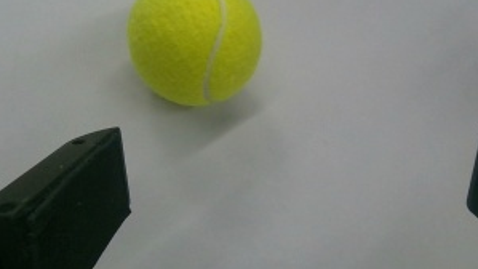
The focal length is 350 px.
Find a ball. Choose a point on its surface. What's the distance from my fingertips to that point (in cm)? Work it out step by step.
Where the fingertips would meet: pixel (292, 154), depth ≈ 11.2 cm
Ball: pixel (195, 37), depth ≈ 14.8 cm
Forward = object depth − fingertip depth = 14.8 − 11.2 = 3.6 cm
Right of the fingertips ≈ -3.8 cm
Down from the fingertips ≈ -4.8 cm
Straight-line distance = √(forward² + right² + down²) = √(3.6² + (-3.8)² + (-4.8)²) = 7.1 cm
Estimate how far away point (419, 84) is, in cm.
26.1
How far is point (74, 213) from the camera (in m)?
0.07
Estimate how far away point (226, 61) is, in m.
0.16
